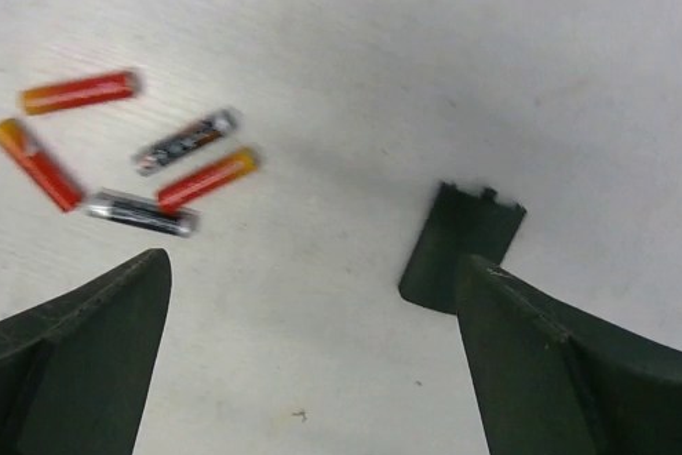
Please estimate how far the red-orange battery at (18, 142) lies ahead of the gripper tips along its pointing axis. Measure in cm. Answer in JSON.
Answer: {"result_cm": 7.0}
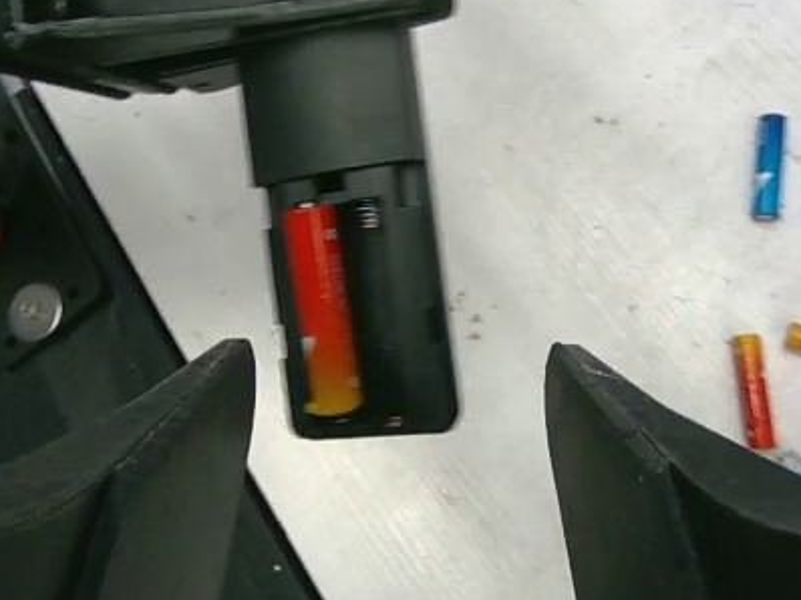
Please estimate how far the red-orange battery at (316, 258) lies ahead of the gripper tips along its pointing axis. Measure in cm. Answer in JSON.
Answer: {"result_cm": 2.1}
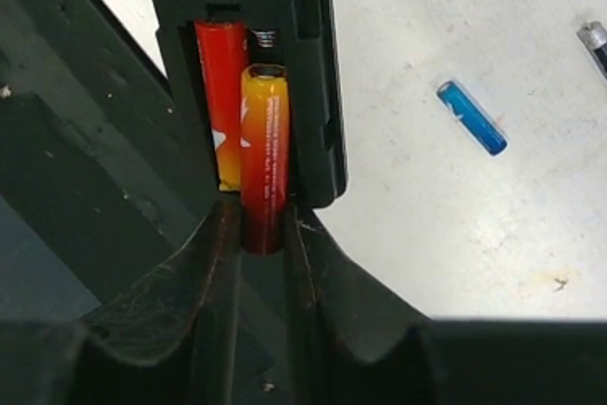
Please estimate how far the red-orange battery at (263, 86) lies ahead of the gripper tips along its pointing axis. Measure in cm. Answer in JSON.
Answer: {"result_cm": 0.8}
